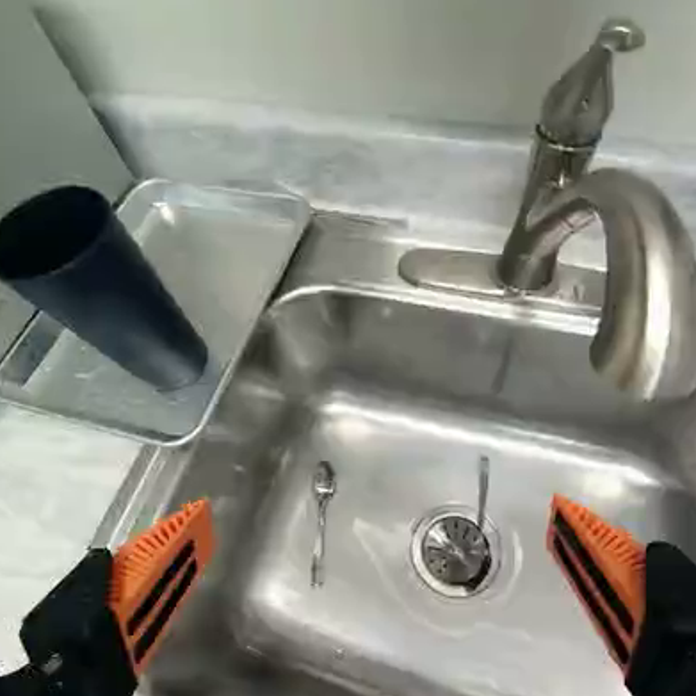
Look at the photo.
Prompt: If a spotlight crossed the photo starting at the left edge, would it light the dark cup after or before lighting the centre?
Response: before

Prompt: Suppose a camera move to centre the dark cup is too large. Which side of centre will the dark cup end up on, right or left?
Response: right

